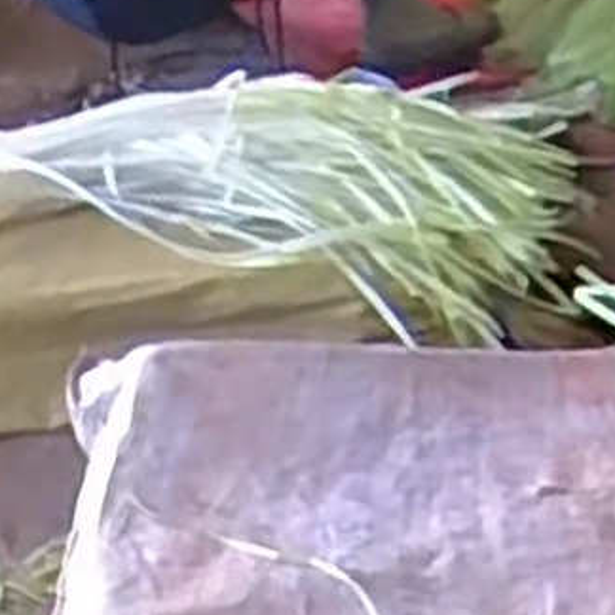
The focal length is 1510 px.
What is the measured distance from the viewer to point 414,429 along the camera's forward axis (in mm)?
1106

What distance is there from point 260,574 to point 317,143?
0.594m

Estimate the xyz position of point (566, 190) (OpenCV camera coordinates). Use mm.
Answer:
(244, -110, 1447)

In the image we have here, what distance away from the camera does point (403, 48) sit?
6.573 feet

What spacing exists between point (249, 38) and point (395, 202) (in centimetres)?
77.5

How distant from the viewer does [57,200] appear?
1.394 metres

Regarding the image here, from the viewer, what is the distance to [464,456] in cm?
109.0

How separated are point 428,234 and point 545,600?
20.82 inches

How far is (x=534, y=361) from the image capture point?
46.20 inches

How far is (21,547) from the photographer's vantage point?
4.176 ft

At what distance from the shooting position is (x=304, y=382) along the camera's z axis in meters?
1.117

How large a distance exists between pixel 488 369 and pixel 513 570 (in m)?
0.237

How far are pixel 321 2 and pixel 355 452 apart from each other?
1.322m

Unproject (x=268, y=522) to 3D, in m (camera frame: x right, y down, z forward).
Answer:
(-0.026, 0.145, 1.006)

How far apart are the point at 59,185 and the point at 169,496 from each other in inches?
18.16

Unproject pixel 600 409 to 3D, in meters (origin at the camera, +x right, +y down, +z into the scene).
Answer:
(0.219, 0.076, 1.135)

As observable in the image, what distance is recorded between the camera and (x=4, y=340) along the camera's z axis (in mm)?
1360

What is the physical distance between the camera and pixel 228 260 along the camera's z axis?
1.400m
